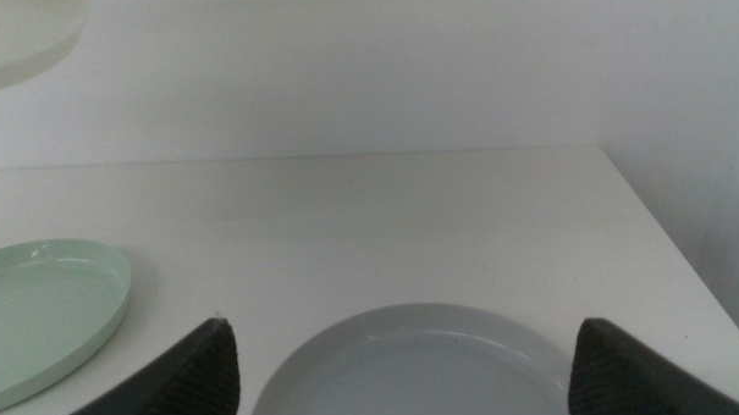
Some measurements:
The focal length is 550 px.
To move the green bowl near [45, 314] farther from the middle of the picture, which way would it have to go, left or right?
left
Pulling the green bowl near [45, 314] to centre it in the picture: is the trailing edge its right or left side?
left
